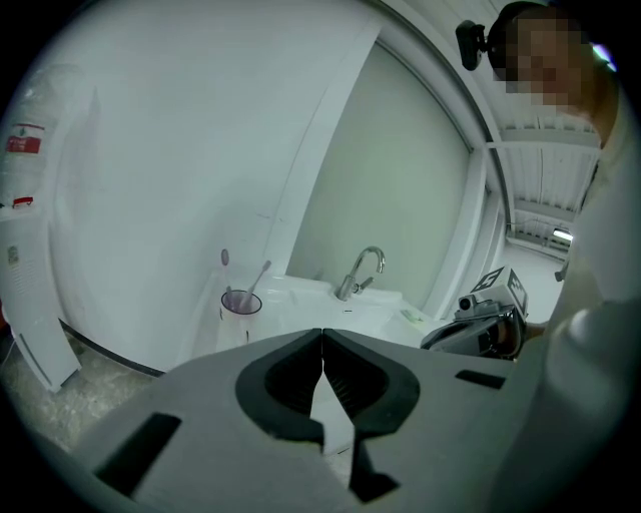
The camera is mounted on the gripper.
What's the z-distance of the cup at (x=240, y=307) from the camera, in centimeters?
The depth is 25.8 cm.

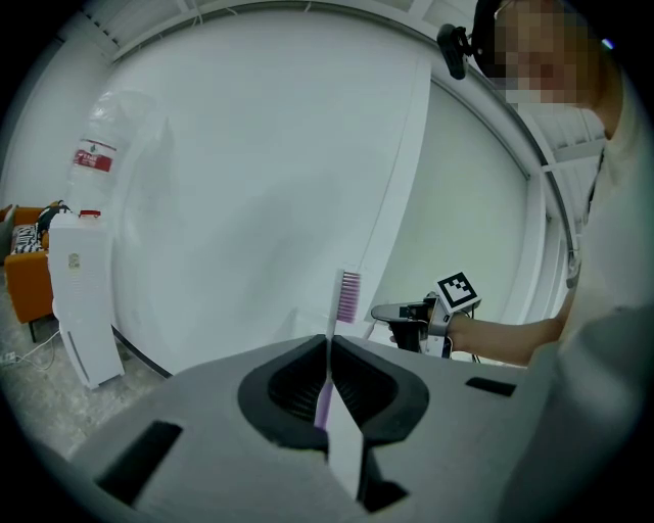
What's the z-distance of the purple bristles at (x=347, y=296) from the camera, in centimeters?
The depth is 9.8 cm.

